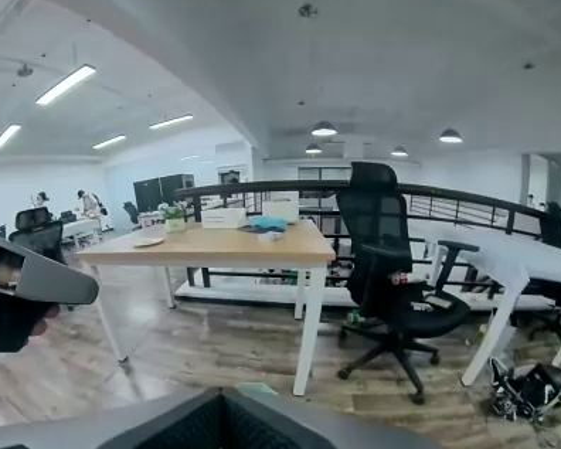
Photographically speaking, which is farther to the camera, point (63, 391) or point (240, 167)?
point (240, 167)

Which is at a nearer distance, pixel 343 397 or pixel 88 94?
pixel 343 397

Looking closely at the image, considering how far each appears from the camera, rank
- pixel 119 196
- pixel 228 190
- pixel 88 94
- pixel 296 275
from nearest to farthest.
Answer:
pixel 228 190 < pixel 296 275 < pixel 88 94 < pixel 119 196

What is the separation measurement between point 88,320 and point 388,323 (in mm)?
2186

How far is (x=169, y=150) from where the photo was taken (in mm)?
5170

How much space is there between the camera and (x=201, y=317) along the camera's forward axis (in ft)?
4.830

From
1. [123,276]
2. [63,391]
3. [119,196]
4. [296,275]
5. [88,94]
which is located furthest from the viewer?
[119,196]

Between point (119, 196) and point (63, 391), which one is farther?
point (119, 196)

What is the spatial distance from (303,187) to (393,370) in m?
1.297

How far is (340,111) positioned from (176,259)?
17.693ft

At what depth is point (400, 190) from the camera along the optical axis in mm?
1488

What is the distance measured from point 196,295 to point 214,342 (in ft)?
1.985

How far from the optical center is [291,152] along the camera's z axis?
6.305 m

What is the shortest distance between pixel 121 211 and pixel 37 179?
99.93 inches

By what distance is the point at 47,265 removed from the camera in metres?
0.084

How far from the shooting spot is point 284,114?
491.9 centimetres

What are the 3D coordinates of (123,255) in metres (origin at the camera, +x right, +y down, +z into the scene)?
(-0.642, 0.104, 0.732)

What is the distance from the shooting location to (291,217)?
49.36 inches

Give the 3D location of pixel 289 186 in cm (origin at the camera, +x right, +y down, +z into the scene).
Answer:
(6.8, -27.3, 159.4)

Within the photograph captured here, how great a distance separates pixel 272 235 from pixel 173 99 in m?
5.022

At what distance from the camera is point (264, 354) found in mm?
1131

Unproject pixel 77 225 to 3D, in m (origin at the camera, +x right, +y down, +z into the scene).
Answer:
(-3.831, -0.196, 3.022)

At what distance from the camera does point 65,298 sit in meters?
0.093
